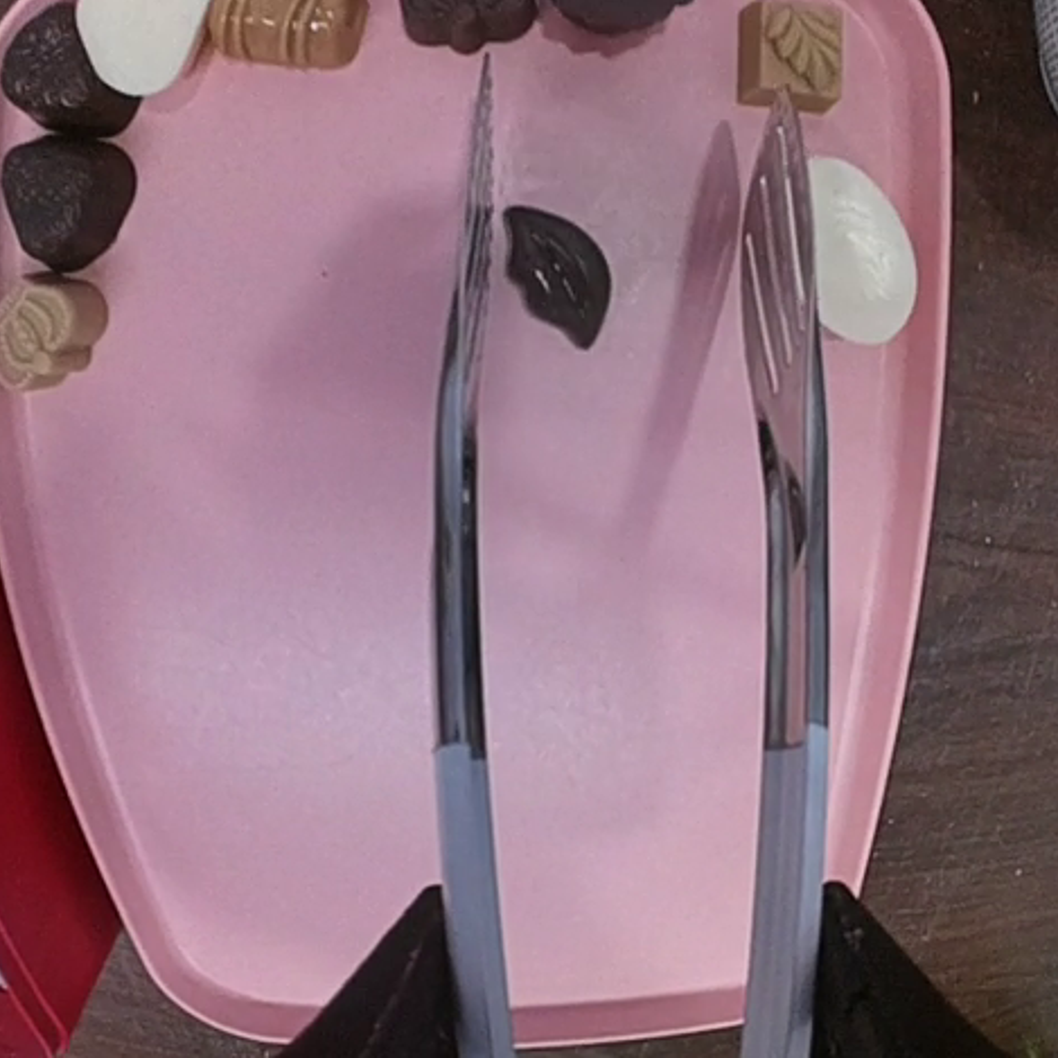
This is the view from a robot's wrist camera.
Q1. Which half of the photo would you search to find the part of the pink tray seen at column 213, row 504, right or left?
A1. left

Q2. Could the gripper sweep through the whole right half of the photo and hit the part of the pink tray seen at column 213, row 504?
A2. no

